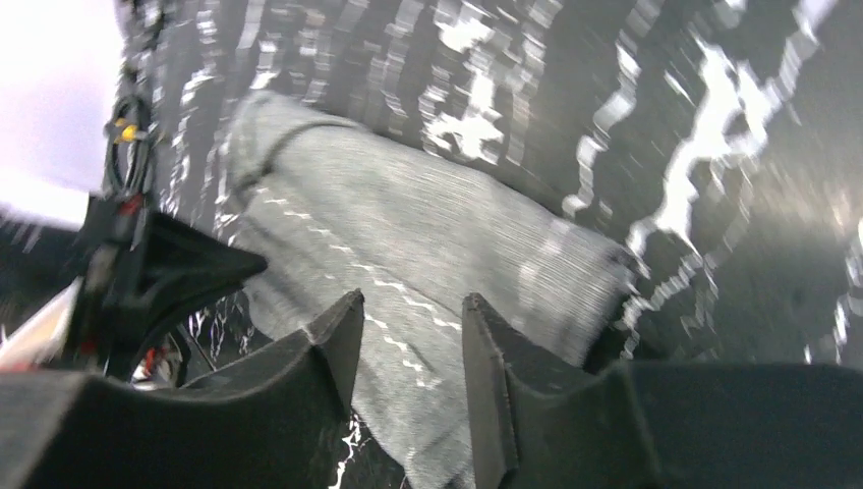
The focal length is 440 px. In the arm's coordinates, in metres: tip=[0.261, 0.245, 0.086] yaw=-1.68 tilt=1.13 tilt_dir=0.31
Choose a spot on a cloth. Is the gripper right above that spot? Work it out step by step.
Cloth: at (372, 218)
Spot straight below the gripper: (500, 299)
Offset right in the image ≈ -0.076 m
Offset up in the image ≈ 0.044 m
Image right, in the arm's axes = (cos(yaw), sin(yaw)) = (cos(-1.68), sin(-1.68)) = (-0.109, -0.994)
Image up, in the arm's axes = (-sin(yaw), cos(yaw)) = (0.994, -0.109)
Move = offset right · image right + offset up · image up = -0.076 · (-0.109, -0.994) + 0.044 · (0.994, -0.109) = (0.052, 0.071) m
New position = tip + move = (0.261, 0.245) + (0.052, 0.071) = (0.313, 0.316) m
Length of the move = √(0.052² + 0.071²) = 0.088 m
Lined up (within 0.02 m)? 0.088 ≥ 0.02, so no
